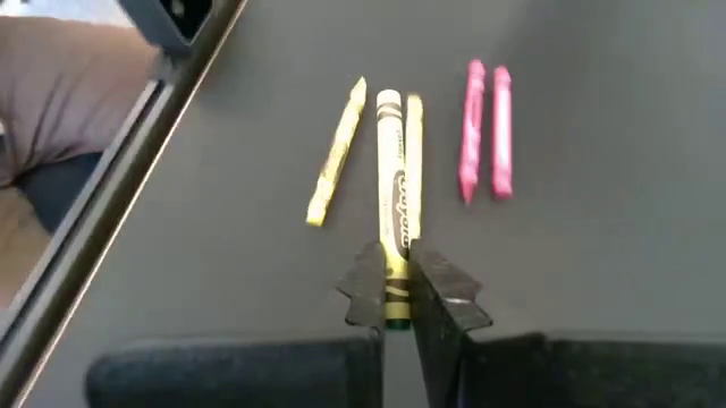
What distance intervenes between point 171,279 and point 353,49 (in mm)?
173

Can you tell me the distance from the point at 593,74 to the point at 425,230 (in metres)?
0.145

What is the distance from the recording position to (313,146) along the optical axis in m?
0.211

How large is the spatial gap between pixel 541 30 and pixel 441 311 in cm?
23.4

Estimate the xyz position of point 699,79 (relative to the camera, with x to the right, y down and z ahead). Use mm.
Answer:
(198, -72, 216)

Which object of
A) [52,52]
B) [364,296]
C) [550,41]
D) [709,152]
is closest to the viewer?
[364,296]

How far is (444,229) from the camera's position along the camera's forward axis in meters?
0.187

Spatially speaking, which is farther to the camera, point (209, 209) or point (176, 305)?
point (209, 209)

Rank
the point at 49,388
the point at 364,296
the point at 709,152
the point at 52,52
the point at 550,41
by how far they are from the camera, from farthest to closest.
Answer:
the point at 52,52, the point at 550,41, the point at 709,152, the point at 49,388, the point at 364,296

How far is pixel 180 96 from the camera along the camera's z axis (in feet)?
0.754

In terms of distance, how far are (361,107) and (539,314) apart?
5.66 inches

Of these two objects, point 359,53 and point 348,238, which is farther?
point 359,53

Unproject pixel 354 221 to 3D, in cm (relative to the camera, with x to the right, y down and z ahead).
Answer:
(-0.4, 1.0, 19.1)

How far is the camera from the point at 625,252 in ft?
0.583

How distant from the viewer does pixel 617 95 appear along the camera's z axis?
215mm

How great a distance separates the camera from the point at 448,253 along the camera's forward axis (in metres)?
0.182

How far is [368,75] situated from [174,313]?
0.560ft

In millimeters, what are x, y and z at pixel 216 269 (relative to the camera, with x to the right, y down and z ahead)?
(-73, 34, 184)

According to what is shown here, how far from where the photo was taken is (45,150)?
1.803 ft

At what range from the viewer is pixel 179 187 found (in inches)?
8.06

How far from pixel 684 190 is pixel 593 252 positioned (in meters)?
0.062

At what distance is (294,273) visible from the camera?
18.2cm

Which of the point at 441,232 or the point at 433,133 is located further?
the point at 433,133
